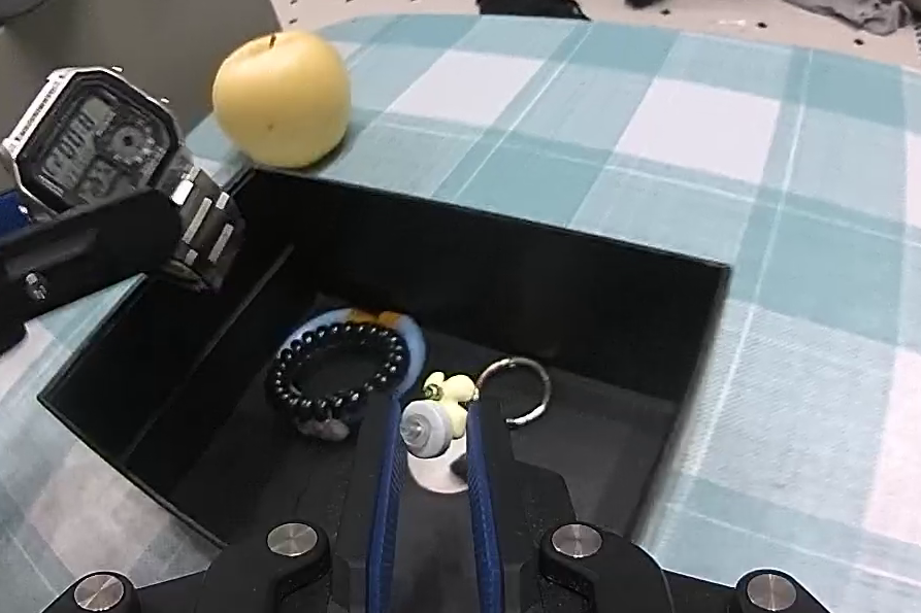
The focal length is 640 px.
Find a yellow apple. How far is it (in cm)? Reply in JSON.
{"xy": [282, 101], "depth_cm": 30.3}
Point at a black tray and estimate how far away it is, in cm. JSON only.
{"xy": [161, 389], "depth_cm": 21.0}
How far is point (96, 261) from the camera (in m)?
0.115
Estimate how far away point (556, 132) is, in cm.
32.2
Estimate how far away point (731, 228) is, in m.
0.250
